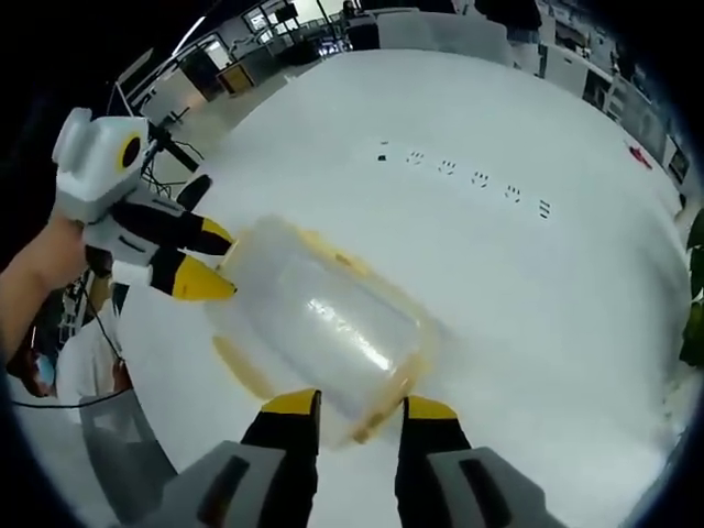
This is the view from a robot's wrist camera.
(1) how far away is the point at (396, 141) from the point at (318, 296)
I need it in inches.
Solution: 9.5 in.
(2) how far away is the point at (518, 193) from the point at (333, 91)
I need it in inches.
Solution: 17.4 in.
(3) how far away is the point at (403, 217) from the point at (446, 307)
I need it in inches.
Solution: 4.0 in.
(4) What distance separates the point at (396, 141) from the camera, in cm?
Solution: 27.5 cm.
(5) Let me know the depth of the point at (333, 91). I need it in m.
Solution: 0.389 m.
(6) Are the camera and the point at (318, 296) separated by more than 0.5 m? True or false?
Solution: False.
